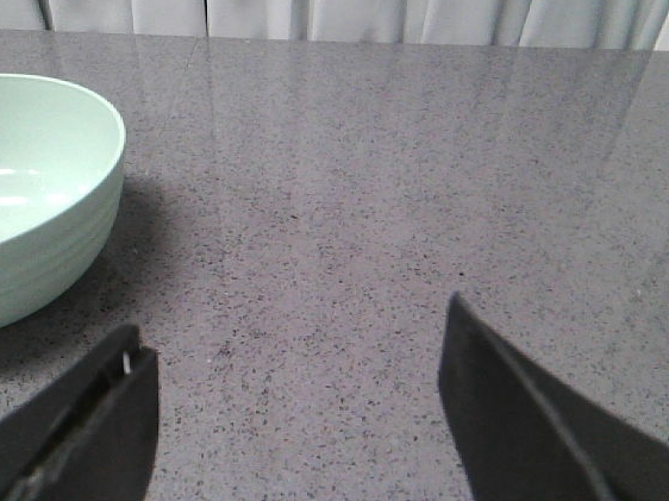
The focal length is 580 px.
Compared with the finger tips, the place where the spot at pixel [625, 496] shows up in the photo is lower.
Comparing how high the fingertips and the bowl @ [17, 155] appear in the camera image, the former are lower.
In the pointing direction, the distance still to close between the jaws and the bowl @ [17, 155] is 30.8 cm.
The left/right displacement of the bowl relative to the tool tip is 19.7 cm to the left.
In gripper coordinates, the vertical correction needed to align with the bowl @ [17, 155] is 4.6 cm down.
